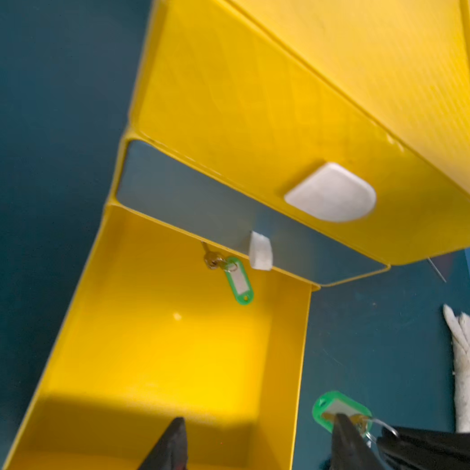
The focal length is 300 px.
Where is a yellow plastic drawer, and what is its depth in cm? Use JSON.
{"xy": [162, 352], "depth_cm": 25.7}
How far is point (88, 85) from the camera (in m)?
0.281
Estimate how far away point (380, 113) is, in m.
0.114
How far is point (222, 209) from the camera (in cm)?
17.3
